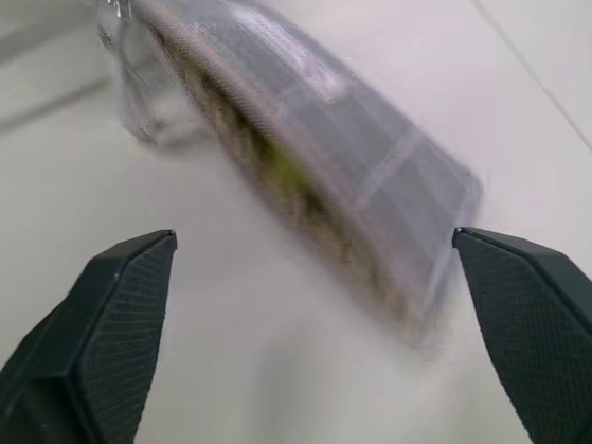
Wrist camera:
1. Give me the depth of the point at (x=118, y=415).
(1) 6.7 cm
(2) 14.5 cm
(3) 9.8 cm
(1)
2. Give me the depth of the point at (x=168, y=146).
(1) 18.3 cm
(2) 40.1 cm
(1)
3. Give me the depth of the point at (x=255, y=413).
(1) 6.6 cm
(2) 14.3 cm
(2)
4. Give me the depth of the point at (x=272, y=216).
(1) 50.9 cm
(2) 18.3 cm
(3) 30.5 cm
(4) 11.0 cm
(2)
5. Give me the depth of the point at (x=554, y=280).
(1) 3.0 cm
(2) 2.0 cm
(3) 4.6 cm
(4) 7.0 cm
(4)
